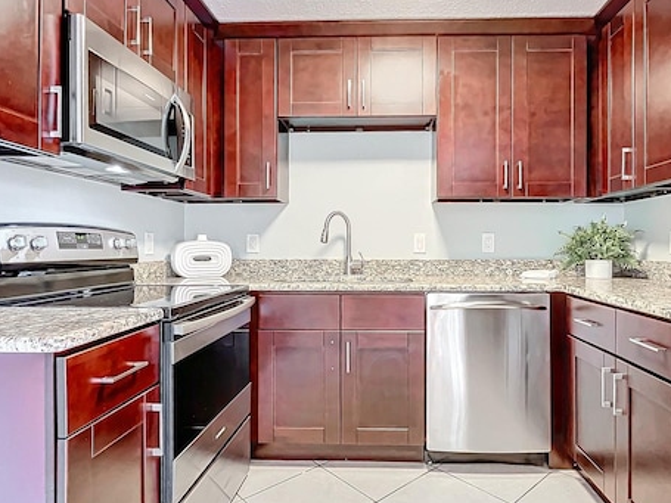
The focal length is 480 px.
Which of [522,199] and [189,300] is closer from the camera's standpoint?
[189,300]

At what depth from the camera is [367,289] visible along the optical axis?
2268 millimetres

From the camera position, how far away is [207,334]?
1.69 m

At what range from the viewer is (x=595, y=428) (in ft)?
6.05

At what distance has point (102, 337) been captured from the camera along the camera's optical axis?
1.13 m

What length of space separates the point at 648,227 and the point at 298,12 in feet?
6.90

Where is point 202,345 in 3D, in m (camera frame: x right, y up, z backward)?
(-0.44, -0.32, -1.64)

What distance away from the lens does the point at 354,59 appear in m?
2.56

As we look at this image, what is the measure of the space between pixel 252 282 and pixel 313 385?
26.4 inches

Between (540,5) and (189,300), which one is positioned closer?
(189,300)

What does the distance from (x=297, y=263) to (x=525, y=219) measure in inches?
53.7

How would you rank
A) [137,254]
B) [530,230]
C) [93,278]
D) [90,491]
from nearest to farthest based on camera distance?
[90,491], [93,278], [137,254], [530,230]

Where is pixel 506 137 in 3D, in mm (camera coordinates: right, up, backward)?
(888, 581, -2476)

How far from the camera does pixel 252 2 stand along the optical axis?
2398 millimetres

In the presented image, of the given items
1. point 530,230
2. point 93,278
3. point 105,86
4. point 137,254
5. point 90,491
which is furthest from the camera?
point 530,230

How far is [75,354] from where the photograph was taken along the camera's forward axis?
3.42ft

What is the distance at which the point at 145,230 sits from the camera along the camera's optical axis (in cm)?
254

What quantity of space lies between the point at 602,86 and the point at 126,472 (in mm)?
2580

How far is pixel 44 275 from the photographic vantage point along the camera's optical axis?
1665 millimetres

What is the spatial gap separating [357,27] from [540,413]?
2.10 metres

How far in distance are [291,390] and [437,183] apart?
1.28 metres

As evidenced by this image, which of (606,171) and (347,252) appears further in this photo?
(347,252)

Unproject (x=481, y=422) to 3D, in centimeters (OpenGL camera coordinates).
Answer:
(68, -80, -215)
